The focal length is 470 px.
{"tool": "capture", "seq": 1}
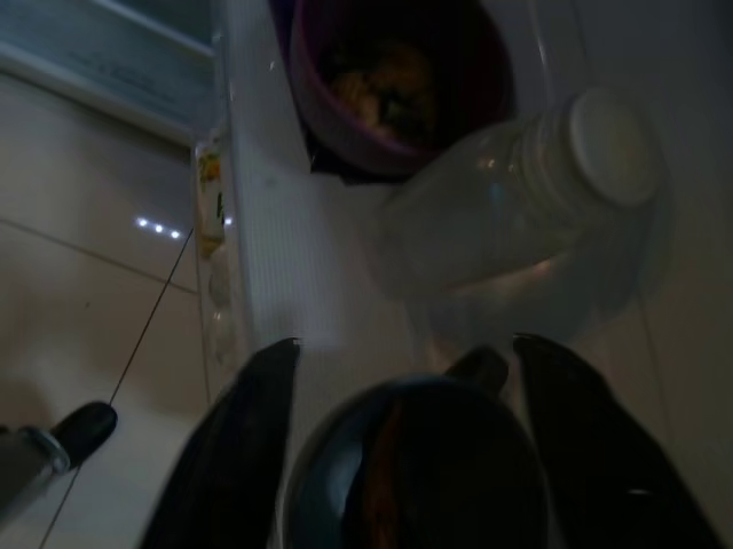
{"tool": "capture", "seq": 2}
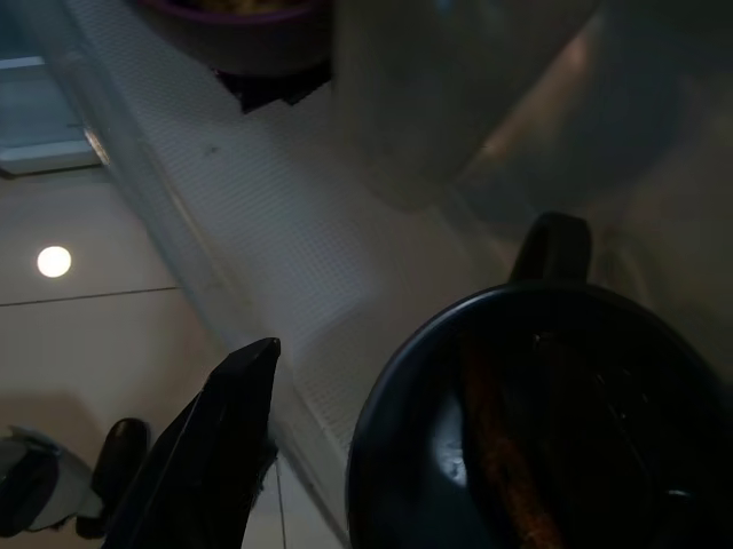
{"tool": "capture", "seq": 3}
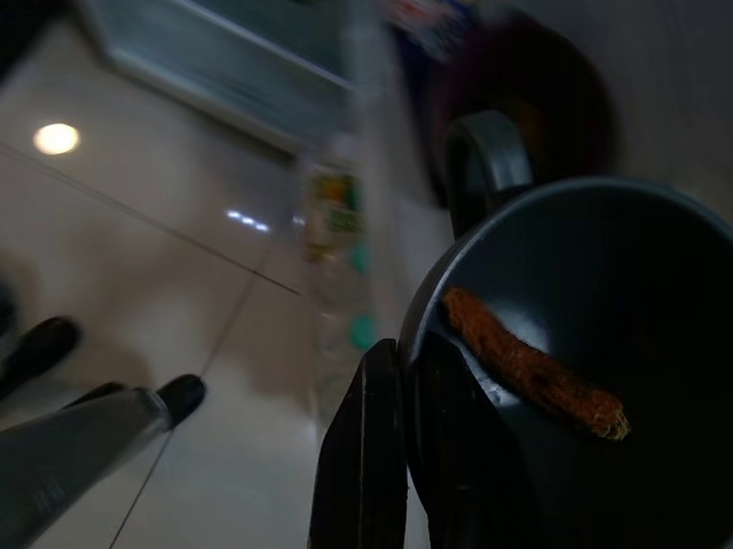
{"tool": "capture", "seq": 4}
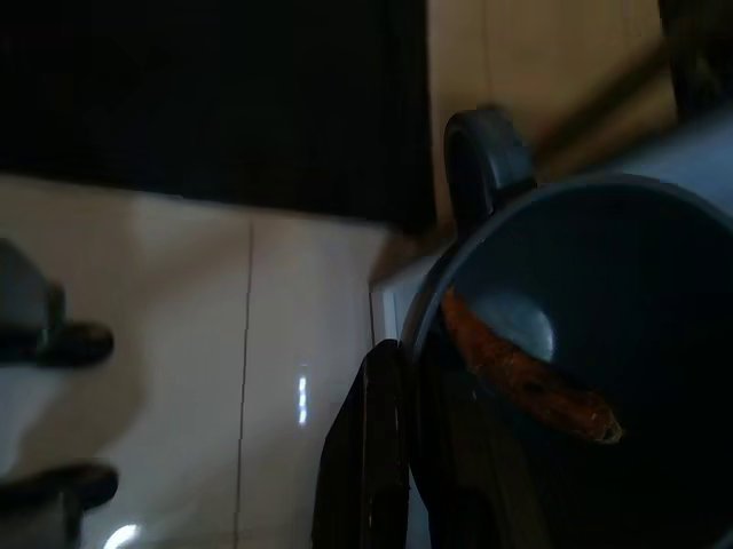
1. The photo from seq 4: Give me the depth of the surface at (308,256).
About 860 millimetres from the camera.
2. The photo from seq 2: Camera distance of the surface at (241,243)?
The surface at (241,243) sits about 238 millimetres away.
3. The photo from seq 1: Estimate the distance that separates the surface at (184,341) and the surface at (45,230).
Estimated: 292 millimetres.
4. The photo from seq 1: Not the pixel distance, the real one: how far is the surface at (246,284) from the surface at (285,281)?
Approximately 22 millimetres.
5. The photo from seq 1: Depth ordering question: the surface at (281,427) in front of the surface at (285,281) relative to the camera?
Yes
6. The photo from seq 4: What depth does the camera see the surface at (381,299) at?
Somewhere near 799 millimetres.
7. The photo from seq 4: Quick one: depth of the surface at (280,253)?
847 millimetres or so.
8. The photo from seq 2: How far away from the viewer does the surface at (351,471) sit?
159 millimetres.
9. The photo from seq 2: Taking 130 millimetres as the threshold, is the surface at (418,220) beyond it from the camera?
Yes
